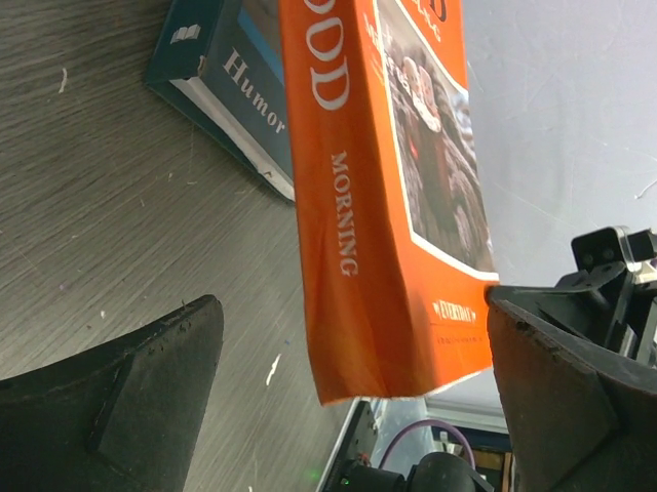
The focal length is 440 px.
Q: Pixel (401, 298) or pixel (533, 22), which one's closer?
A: Closer: pixel (401, 298)
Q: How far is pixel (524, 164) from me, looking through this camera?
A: It's 19.9 inches away.
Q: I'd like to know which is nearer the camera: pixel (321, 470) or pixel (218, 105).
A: Should be pixel (218, 105).
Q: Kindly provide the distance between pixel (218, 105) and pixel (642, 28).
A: I get 15.8 inches.
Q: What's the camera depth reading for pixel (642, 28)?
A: It's about 15.5 inches away.
